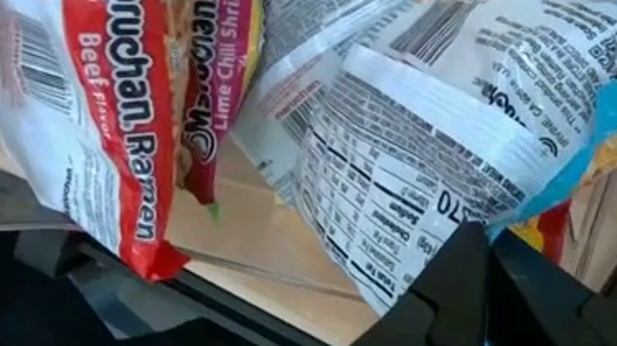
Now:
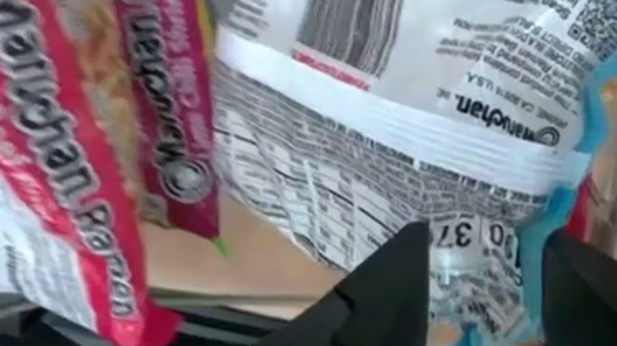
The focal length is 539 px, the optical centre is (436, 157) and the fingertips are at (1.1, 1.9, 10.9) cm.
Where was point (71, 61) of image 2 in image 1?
[159, 17]
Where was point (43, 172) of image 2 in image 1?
[115, 97]
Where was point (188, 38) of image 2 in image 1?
[236, 26]
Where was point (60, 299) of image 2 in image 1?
[97, 219]
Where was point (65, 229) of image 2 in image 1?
[118, 149]
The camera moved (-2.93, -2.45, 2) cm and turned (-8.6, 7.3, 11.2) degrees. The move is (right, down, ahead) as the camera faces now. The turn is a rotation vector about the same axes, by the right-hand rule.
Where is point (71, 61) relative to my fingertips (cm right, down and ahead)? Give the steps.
In image 1: (159, 17)
Lens distortion: small
Without the rotation = (159, 17) rotated by (8.6, -7.3, -11.2) degrees = (15, -16)
Parallax in y = -16 - 61 = -77 px
Pixels from centre = -16 - 157 = -173 px
Depth = (focal length · move down - pixels from centre · move ahead) / parallax = (539 · (-2.45) - (-173) · 2) / (-77) = (-1320.55 - (-346)) / (-77) = -974.55 / (-77) = 12.7 cm
Right of the camera = (x - centre x) · depth / focal length = (71 - 436) · 12.7 / 539 = -8.6 cm
Down from the camera = (y - centre y) · depth / focal length = (61 - 157) · 12.7 / 539 = -2.3 cm
Offset = (right, down, depth) - fingertips = (-8.6, -2.3, 12.7) - (1.1, 1.9, 10.9) = (-9.7, -4.2, 1.8) cm
Would closing now pinch that exact spot? no
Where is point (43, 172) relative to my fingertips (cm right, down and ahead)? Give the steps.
In image 1: (115, 97)
Lens distortion: small
Without the rotation = (115, 97) rotated by (8.6, -7.3, -11.2) degrees = (-9, 83)
Parallax in y = 83 - 172 = -89 px
Pixels from centre = 83 - 157 = -74 px
Depth = (focal length · move down - pixels from centre · move ahead) / parallax = (539 · (-2.45) - (-74) · 2) / (-89) = (-1320.55 - (-148)) / (-89) = -1172.55 / (-89) = 13.2 cm
Right of the camera ≈ -9.8 cm
Down from the camera ≈ 0.4 cm
Offset = (right, down, depth) - fingertips = (-9.8, 0.4, 13.2) - (1.1, 1.9, 10.9) = (-10.9, -1.5, 2.3) cm
Would closing now pinch that exact spot? no
